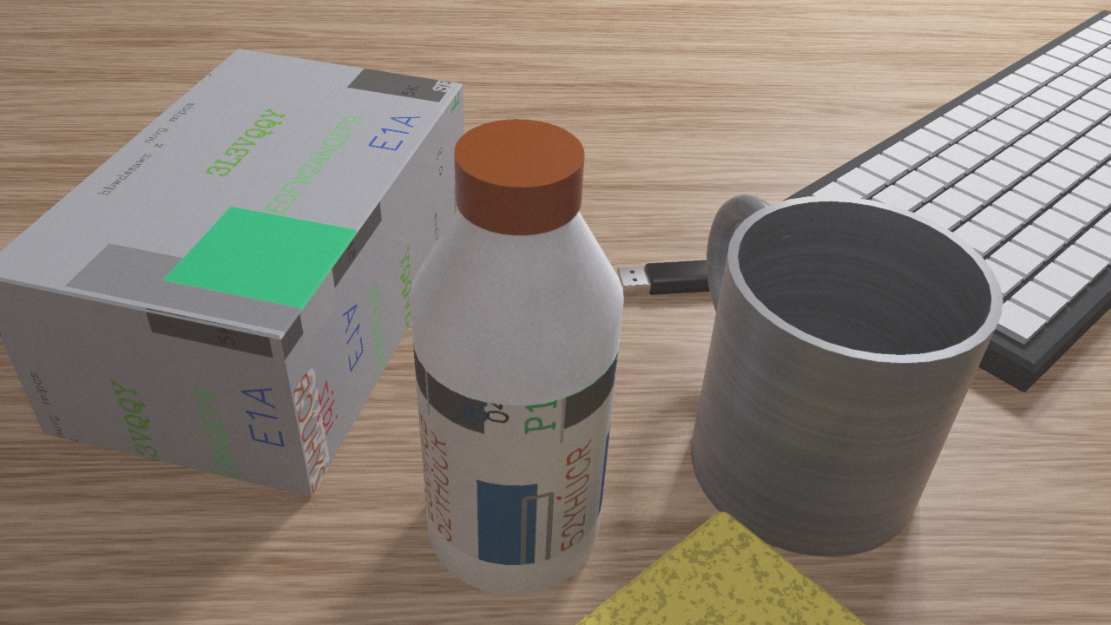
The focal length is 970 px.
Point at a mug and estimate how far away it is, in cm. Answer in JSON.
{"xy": [817, 404], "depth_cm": 26.5}
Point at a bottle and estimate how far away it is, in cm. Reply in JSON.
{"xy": [516, 363], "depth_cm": 22.8}
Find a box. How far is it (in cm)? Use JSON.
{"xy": [237, 268], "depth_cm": 29.1}
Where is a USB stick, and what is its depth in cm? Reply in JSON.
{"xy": [665, 278], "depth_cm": 39.6}
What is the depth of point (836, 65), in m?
0.571
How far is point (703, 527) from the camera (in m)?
0.278
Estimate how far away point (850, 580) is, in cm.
29.8
